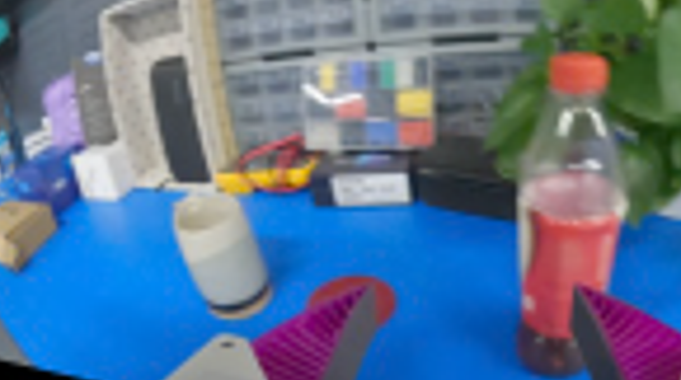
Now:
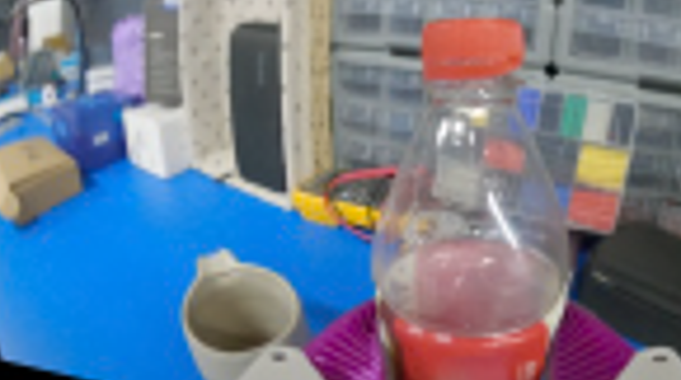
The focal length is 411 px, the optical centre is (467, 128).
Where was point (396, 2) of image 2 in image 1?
[260, 23]
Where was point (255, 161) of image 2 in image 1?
[184, 163]
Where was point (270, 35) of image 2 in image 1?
[178, 65]
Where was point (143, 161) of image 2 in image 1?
[96, 193]
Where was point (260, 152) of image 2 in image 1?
[186, 155]
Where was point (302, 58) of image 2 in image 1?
[204, 77]
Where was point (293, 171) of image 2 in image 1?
[213, 161]
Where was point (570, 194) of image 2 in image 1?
[398, 126]
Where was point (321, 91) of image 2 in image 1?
[220, 99]
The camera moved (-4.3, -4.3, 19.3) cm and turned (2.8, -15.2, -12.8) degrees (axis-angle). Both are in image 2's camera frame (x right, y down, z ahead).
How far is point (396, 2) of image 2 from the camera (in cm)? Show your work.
Same point in image 1: (260, 23)
Lens distortion: too large to triangulate
Depth by eye ≈ 45.8 cm
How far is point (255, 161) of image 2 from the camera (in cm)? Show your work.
Same point in image 1: (184, 163)
Lens distortion: too large to triangulate
Depth by eye ≈ 48.4 cm
